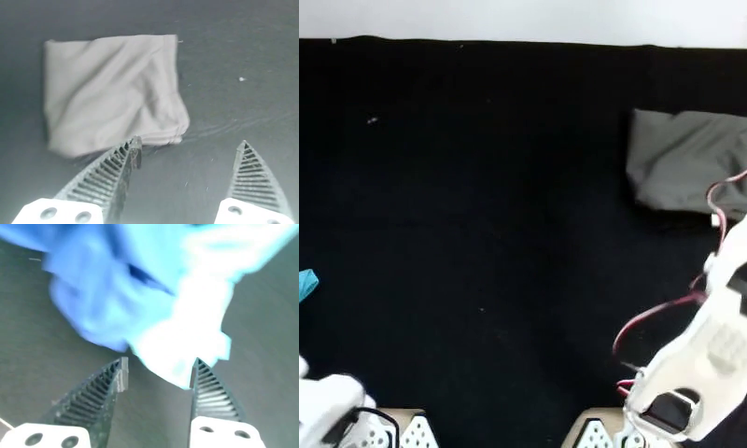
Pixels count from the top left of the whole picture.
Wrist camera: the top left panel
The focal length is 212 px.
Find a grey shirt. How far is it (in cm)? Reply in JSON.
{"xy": [112, 88], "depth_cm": 29.3}
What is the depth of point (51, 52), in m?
0.29
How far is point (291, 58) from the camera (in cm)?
36.2
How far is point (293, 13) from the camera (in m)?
0.38
